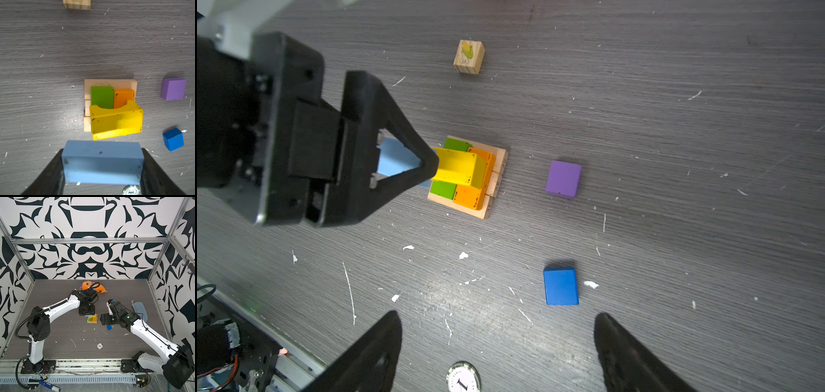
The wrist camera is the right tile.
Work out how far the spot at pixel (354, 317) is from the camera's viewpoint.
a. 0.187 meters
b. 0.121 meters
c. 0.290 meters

c.

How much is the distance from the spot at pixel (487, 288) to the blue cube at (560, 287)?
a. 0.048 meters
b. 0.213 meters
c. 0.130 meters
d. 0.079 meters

d.

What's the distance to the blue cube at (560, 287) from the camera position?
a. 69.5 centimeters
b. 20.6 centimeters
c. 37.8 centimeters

b.

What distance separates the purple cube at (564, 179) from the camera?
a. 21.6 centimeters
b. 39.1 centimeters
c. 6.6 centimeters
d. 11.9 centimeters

a.

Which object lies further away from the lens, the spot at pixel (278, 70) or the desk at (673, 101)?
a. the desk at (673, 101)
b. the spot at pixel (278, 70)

a.

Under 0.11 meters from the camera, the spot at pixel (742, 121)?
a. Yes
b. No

b.

